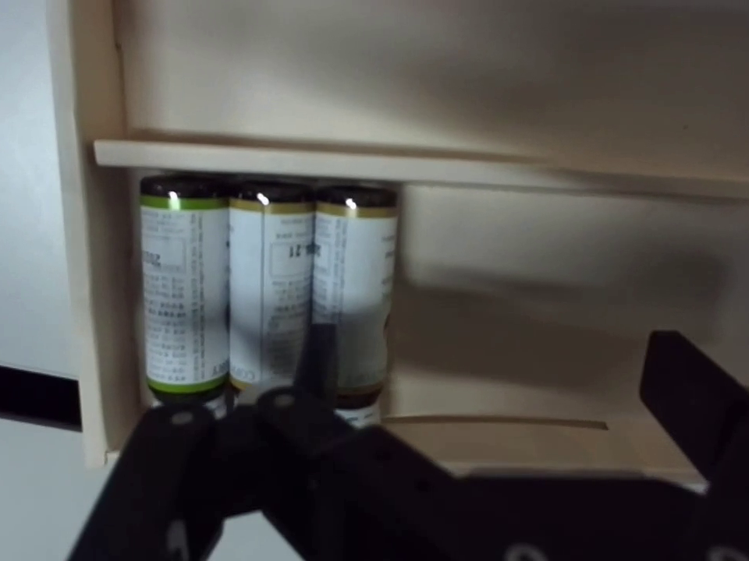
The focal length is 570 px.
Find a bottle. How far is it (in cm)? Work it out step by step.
Location: (183, 199)
Edges: (144, 294), (228, 295)
Span in the image = sqrt((228 - 144)^2 + (295 - 294)^2) = 84 px
Real span ≈ 2.3 cm
Depth = focal length * real span / span in the image = 570 * 2.3 / 84 = 15.6 cm
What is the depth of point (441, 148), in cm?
17.2
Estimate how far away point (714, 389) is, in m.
0.127
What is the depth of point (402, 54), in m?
0.164
